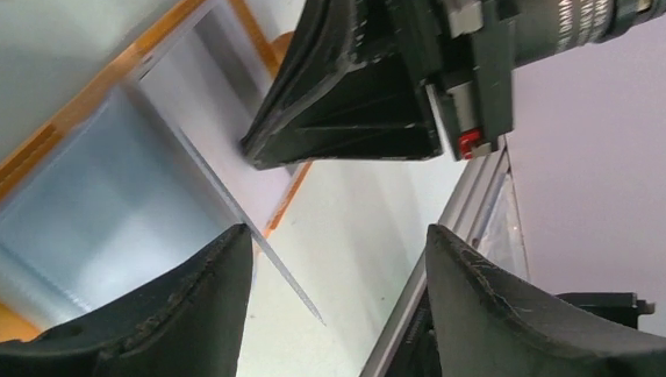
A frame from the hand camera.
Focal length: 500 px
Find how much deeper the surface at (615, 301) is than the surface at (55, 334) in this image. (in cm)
22.9 cm
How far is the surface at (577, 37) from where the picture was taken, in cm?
14.5 cm
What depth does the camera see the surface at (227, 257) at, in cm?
11.5 cm
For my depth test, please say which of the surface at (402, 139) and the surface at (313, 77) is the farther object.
the surface at (402, 139)
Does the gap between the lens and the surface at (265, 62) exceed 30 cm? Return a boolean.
false
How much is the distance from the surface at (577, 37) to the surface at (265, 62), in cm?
13.2 cm
